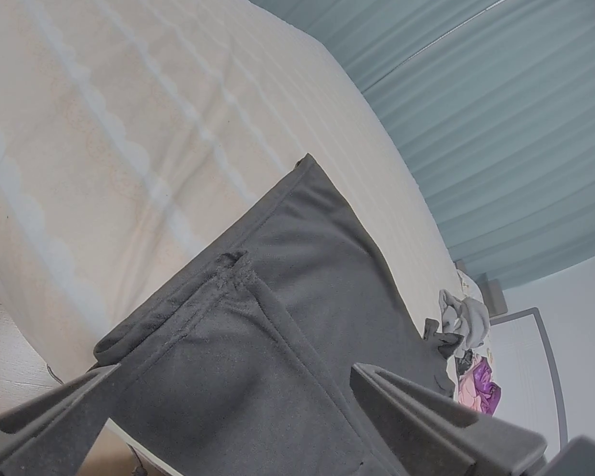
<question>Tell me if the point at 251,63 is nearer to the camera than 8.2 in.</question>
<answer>Nope.</answer>
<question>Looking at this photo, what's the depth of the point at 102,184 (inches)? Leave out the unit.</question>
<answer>4.5</answer>
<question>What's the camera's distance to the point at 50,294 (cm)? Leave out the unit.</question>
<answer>8.4</answer>
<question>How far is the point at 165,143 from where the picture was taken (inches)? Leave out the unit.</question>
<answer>6.3</answer>
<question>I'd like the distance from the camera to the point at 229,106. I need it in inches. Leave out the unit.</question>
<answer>9.5</answer>
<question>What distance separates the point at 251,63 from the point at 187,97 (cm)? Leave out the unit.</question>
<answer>19.2</answer>
